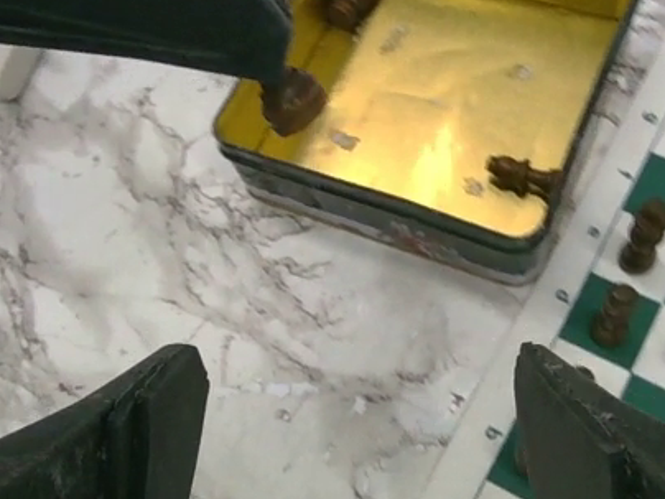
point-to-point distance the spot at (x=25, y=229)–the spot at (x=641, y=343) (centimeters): 34.2
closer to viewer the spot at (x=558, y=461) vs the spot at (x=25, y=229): spot at (x=558, y=461)
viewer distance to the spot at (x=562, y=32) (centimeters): 39.8
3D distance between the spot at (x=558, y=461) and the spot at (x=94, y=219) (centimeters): 35.8
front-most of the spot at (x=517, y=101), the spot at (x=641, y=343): spot at (x=641, y=343)
